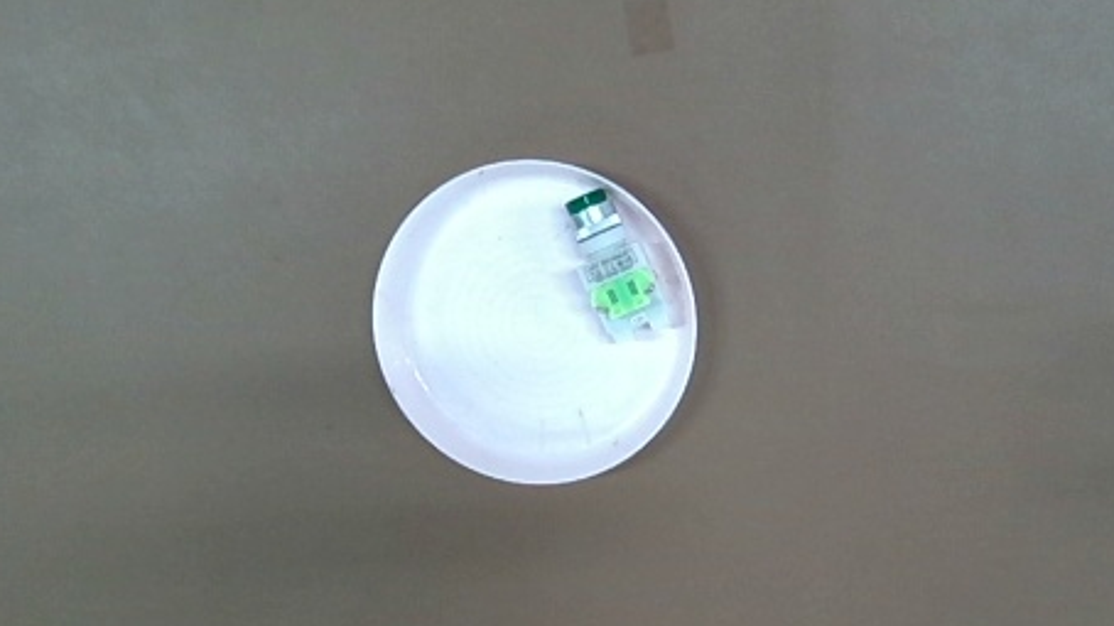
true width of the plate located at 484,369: 18.6 cm
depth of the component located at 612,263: 52.4 cm
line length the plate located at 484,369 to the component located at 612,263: 10.2 cm
